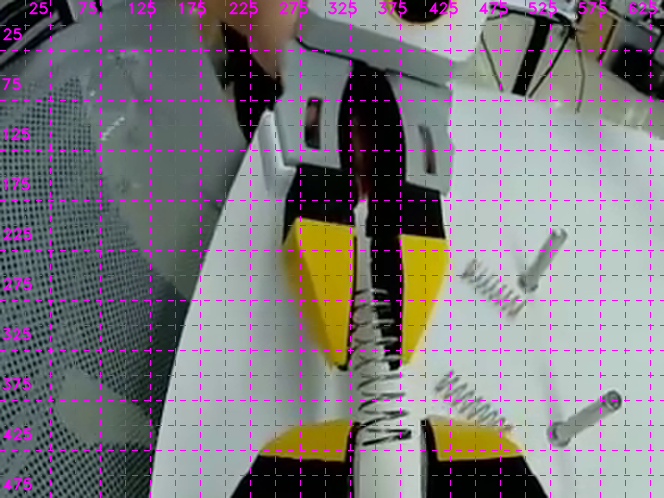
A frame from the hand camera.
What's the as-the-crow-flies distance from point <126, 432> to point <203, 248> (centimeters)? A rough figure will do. Around 16 centimetres.
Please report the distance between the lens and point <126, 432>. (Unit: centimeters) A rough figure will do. Around 20 centimetres.
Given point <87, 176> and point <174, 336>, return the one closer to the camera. Point <87, 176>.
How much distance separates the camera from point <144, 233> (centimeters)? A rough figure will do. Around 25 centimetres.
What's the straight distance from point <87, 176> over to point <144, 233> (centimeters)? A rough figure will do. Around 6 centimetres.
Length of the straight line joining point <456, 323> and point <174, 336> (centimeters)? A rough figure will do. Around 20 centimetres.
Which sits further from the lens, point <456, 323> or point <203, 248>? Point <203, 248>.
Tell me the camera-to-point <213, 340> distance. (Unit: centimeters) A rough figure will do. Around 23 centimetres.
